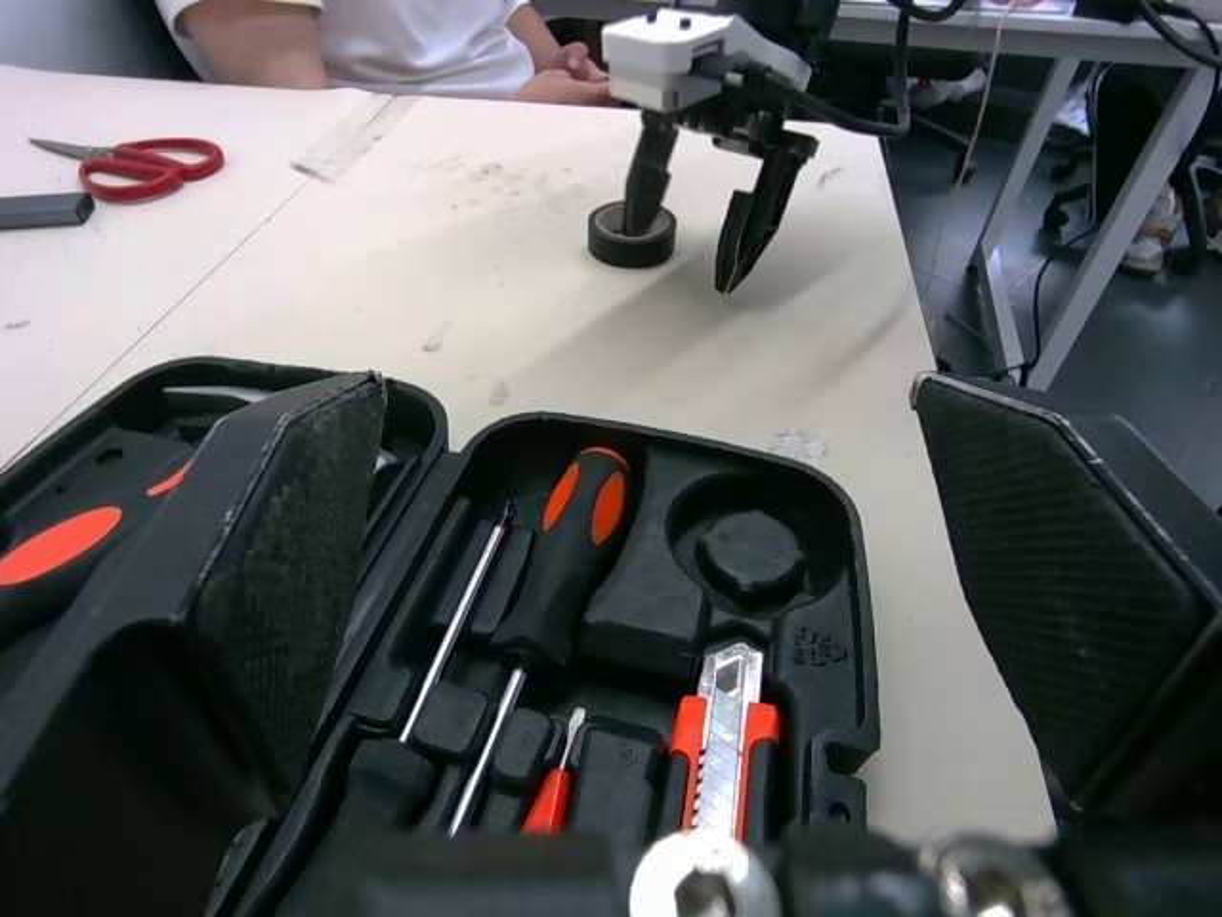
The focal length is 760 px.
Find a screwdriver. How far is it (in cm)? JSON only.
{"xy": [583, 514], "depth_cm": 24.7}
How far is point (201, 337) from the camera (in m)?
0.375
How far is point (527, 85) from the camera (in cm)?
88.2
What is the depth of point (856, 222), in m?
0.485
